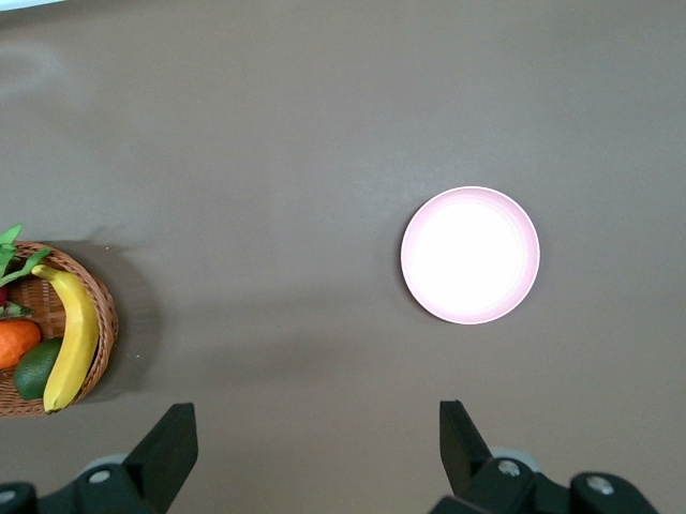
the on-screen vertical direction for getting the banana to the pink plate seen at (470,254) is up
In camera directions, the basket seen at (29,291) must be moved to the pink plate seen at (470,254) by 0.66 m right, 0.06 m up and 0.02 m back.
To place the pink plate seen at (470,254) at the banana, the robot would have to move it horizontally to the left in the image.
